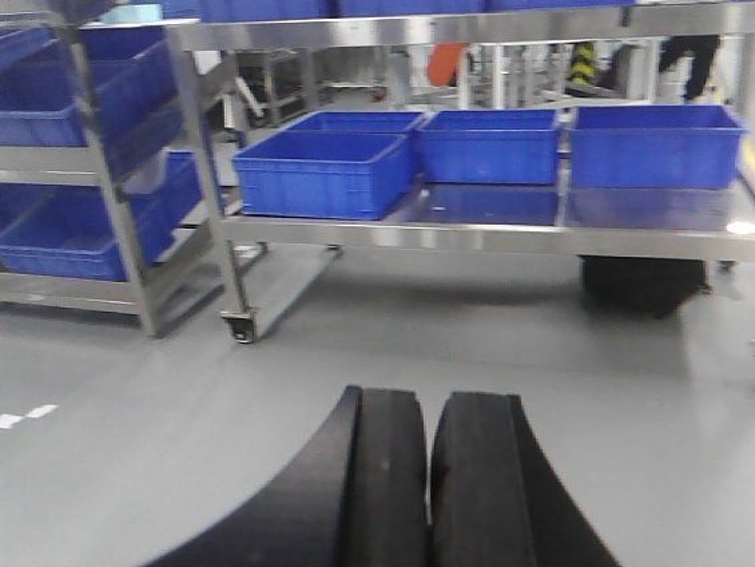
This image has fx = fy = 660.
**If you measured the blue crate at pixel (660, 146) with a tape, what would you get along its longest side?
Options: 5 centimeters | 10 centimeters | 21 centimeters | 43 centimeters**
43 centimeters

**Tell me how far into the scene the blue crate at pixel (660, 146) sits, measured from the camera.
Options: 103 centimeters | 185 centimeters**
185 centimeters

